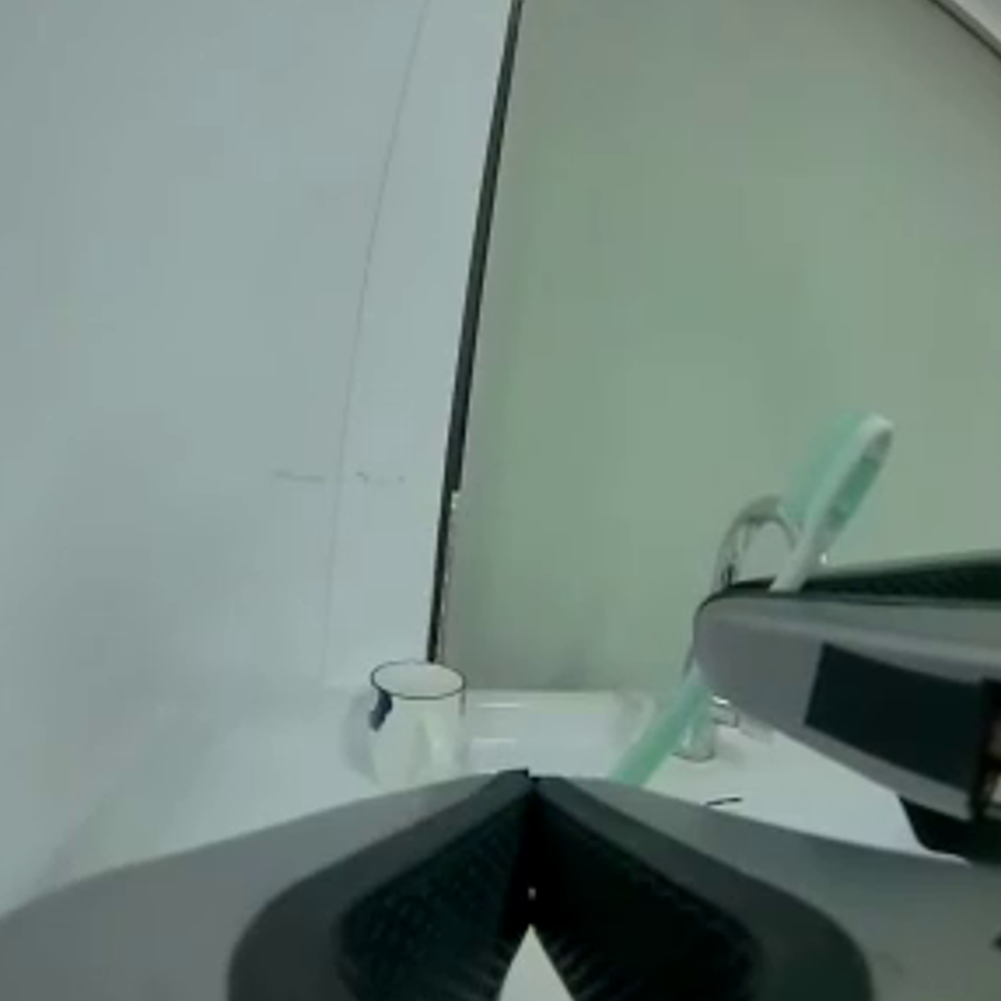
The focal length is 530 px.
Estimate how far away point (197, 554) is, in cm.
43.6
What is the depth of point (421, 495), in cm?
47.7
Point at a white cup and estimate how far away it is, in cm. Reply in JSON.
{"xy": [411, 694], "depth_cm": 38.2}
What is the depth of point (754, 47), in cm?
74.0
